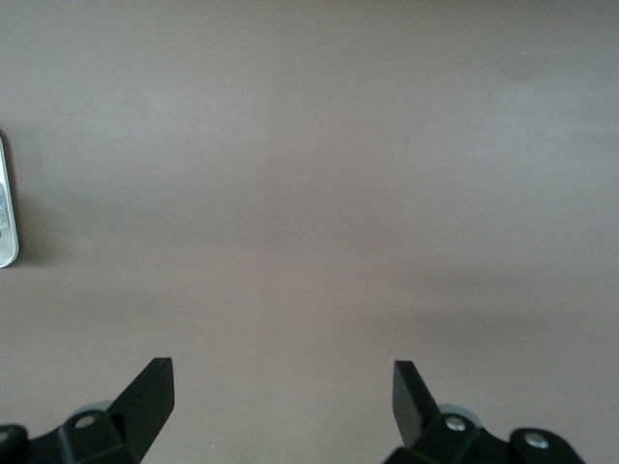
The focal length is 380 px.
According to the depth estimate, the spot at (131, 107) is 543 millimetres from the camera.
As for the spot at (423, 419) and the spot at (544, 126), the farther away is the spot at (544, 126).
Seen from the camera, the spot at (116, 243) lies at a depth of 577 millimetres.
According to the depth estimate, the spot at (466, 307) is 593 millimetres from the camera.
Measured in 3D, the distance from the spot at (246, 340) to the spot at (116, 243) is 254 millimetres.
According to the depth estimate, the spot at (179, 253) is 580 millimetres from the camera.
